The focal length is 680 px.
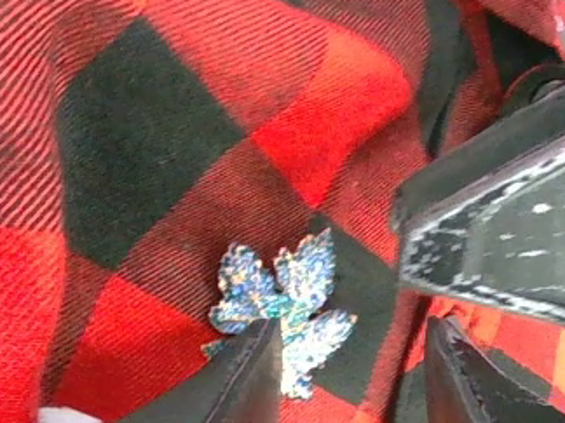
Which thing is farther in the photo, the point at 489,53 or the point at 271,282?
the point at 489,53

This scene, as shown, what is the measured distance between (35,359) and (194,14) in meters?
0.061

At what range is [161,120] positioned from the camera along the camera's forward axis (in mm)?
120

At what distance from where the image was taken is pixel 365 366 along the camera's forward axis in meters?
0.176

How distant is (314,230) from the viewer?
0.545 feet

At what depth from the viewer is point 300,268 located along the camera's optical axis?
0.521ft

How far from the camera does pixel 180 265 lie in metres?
0.145

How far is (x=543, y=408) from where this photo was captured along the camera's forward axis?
0.089m

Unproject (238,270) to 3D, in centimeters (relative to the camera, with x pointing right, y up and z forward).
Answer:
(-0.9, -1.3, 15.0)

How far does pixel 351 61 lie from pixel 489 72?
79 millimetres

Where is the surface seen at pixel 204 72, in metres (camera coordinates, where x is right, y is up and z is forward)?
(-0.013, 0.024, 0.123)

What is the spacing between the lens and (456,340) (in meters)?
0.122

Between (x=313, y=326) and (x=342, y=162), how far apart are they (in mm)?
41

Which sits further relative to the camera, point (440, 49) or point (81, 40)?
point (440, 49)

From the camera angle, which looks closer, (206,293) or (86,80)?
(86,80)

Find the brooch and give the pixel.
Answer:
[285, 308]

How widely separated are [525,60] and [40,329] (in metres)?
0.163

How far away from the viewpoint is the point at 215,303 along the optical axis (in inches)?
5.89
